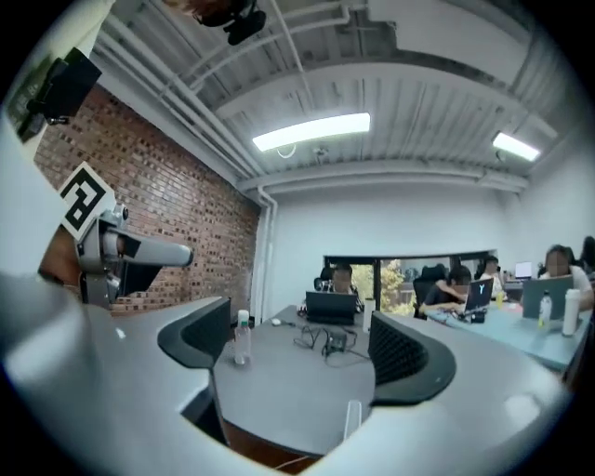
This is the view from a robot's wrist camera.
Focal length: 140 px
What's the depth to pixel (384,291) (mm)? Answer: The camera is 2001 mm from pixel (384,291).
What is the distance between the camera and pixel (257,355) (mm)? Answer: 461 mm, roughly.
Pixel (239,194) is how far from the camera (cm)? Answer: 227.0 cm.
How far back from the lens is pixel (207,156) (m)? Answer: About 1.566 m from the camera.
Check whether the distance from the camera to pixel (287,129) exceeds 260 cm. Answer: no
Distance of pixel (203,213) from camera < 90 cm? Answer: no
